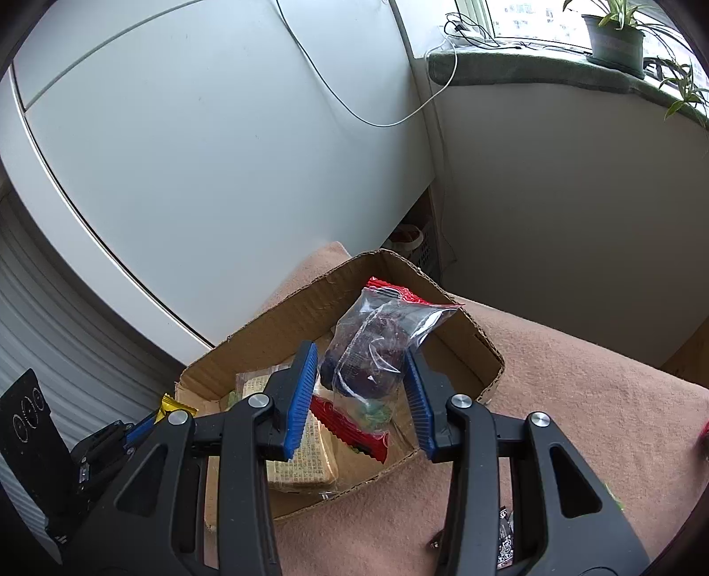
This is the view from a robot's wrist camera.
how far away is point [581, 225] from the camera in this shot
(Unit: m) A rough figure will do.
approx. 0.46 meters
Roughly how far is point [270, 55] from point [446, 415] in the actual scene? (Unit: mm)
approx. 391 millimeters
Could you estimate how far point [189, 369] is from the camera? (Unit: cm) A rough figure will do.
approx. 23 centimeters
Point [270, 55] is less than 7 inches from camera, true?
nope
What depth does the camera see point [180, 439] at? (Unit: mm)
approx. 52 millimeters
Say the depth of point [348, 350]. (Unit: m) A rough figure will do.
approx. 0.11 meters
